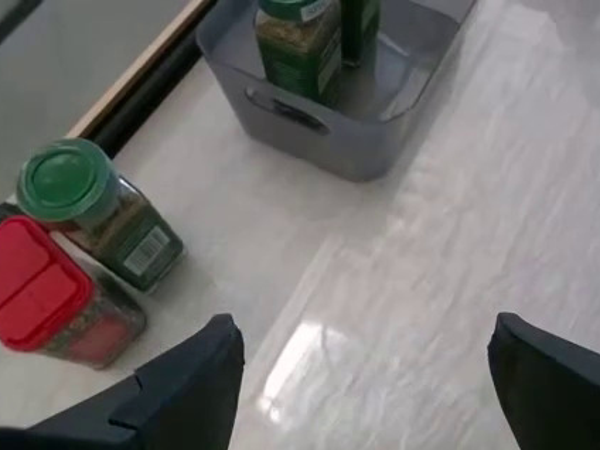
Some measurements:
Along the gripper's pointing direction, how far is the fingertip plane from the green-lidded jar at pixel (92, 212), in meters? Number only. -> 0.116
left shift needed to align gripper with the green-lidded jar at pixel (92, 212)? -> Yes
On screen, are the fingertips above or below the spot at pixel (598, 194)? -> Below
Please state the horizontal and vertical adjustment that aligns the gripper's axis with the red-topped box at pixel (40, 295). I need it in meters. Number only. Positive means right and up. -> [-0.147, -0.036]
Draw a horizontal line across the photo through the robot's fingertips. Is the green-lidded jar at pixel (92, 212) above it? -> Yes
